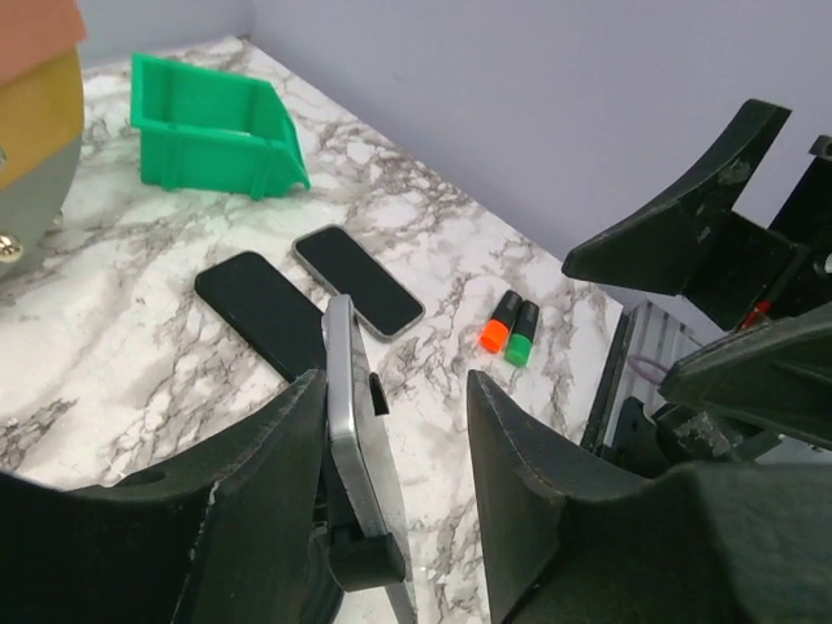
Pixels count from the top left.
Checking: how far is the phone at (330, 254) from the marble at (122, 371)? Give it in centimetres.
~23.5 centimeters.
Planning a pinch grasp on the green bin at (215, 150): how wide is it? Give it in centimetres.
~13.4 centimeters.
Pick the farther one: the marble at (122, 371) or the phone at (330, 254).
The phone.
